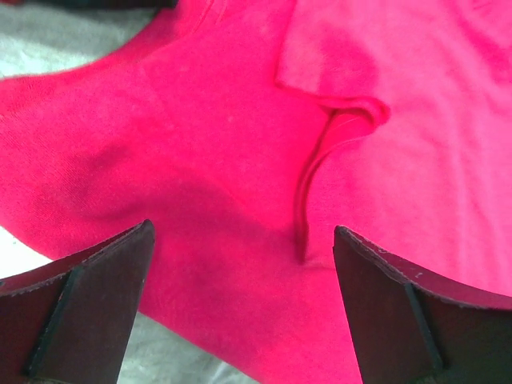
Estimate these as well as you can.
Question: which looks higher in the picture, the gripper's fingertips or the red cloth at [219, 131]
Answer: the red cloth at [219, 131]

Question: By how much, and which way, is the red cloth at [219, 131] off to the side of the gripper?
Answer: left by 1.4 cm

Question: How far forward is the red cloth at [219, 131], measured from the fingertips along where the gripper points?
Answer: 5.1 cm

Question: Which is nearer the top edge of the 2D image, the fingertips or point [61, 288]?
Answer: the fingertips

